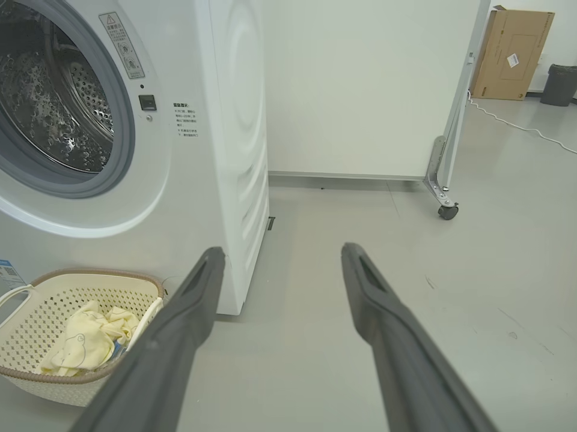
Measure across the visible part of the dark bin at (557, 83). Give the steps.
Real size ≈ 23.8 cm
Opposite edges: (547, 81), (576, 89)
Apparent size = √((576 − 547)² + (89 − 81)²) = 30 px
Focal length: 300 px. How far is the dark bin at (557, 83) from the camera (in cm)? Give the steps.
Depth = focal length × real size / apparent size = 300 × 23.8 / 30 = 238.0 cm
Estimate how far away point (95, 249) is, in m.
0.58
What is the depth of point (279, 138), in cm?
107.0
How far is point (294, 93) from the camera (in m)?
0.99
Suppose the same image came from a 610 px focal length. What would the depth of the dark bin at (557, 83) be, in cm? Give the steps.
Depth = focal length × real size / apparent size = 610 × 23.8 / 30 = 483.9 cm
